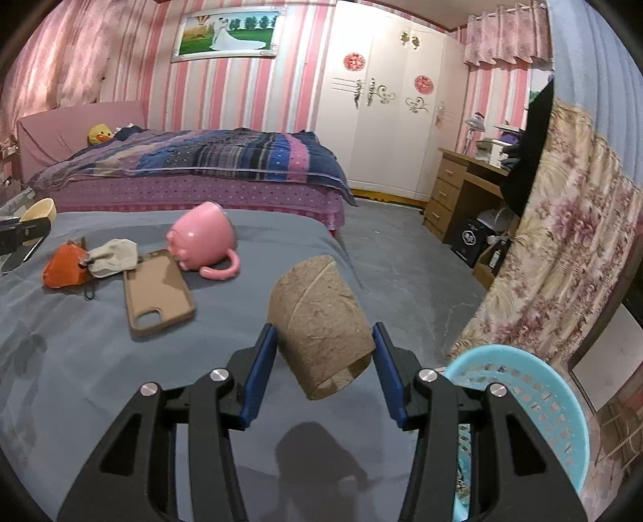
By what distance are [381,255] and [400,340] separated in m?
0.675

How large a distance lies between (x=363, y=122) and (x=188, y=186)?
5.976 ft

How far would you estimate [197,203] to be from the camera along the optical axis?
98.2 cm

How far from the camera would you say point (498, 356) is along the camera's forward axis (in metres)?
0.233

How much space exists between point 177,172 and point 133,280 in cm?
87.8

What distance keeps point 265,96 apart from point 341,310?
3.020 meters

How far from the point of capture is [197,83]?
2.067 metres

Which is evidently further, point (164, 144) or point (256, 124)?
point (256, 124)

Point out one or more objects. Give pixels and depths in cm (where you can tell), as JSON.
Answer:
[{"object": "light blue basket", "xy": [535, 406]}, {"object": "pink pig mug", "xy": [205, 241], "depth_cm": 26.7}, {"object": "brown phone case", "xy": [157, 293], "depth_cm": 23.4}, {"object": "brown cardboard tube", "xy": [320, 325], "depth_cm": 10.6}, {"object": "orange crumpled wrapper", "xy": [64, 267]}, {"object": "beige rag", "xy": [115, 257], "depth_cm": 24.5}]

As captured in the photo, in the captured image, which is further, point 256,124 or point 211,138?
point 256,124

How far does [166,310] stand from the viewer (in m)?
0.218

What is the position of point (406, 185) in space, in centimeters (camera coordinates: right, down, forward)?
(90.0, -84.0, 246.5)

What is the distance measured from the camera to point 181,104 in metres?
2.172

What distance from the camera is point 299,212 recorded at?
1062 mm

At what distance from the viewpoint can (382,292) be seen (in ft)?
3.833

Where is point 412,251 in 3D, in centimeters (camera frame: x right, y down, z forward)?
(61.8, -8.1, 161.1)

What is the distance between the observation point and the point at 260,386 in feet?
0.272

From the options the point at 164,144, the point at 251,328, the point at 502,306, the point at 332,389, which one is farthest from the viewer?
the point at 164,144
